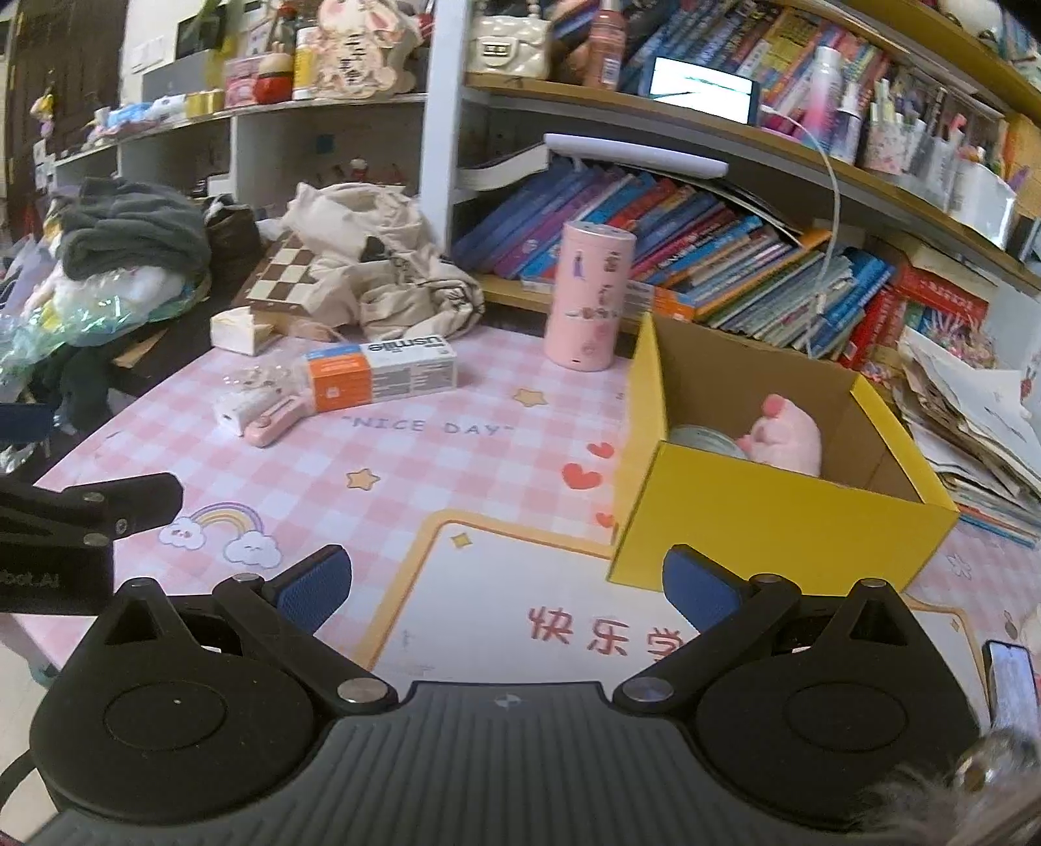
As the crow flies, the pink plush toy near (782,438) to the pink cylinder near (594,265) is 26.6 cm.
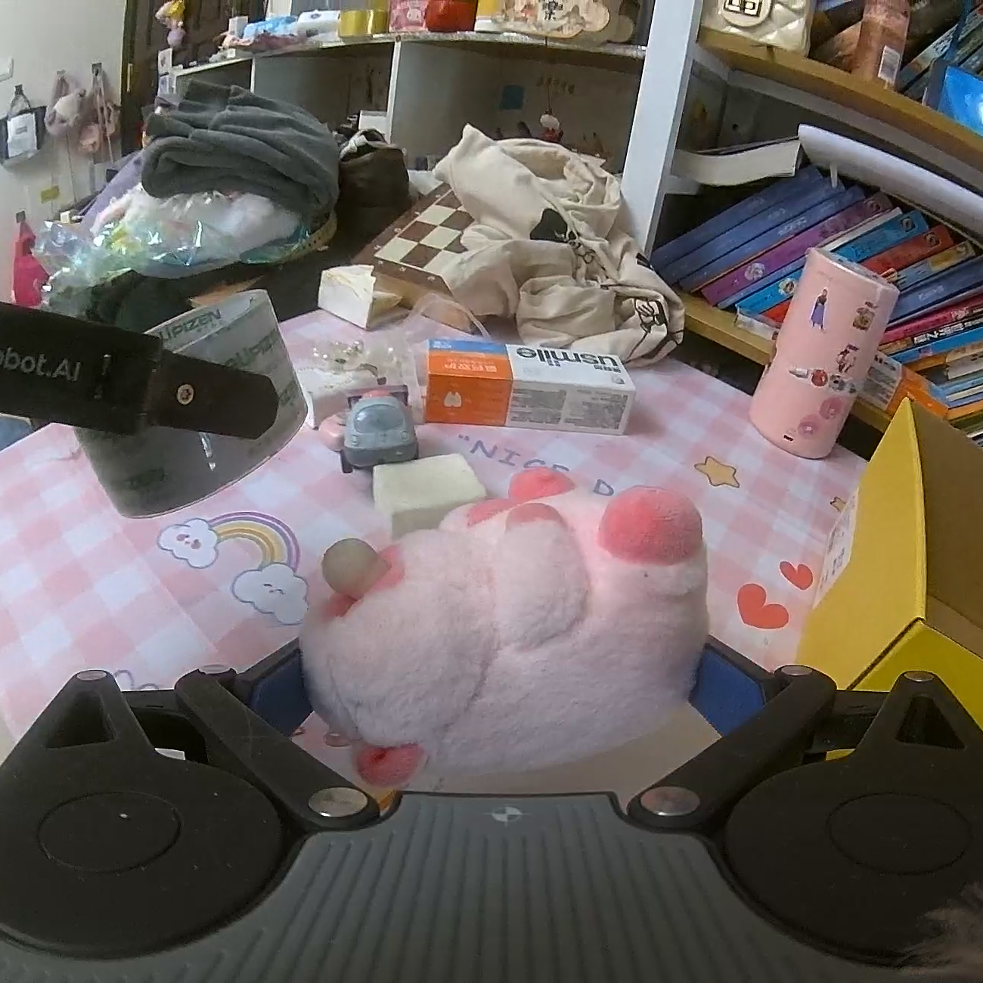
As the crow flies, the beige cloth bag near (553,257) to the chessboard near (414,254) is 13.9 cm.
